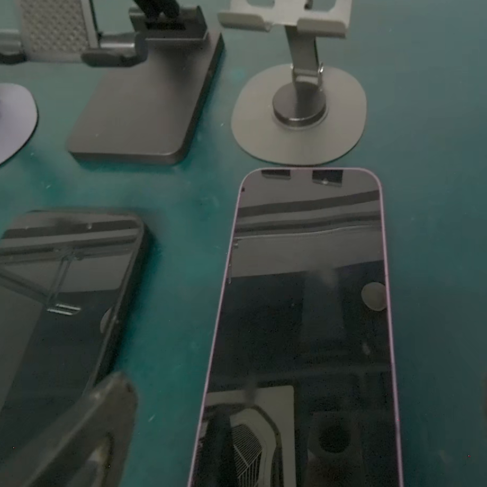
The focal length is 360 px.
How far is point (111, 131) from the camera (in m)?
0.219
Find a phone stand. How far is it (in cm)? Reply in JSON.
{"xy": [301, 106], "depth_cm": 22.6}
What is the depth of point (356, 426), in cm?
13.4
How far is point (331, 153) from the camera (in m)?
0.208
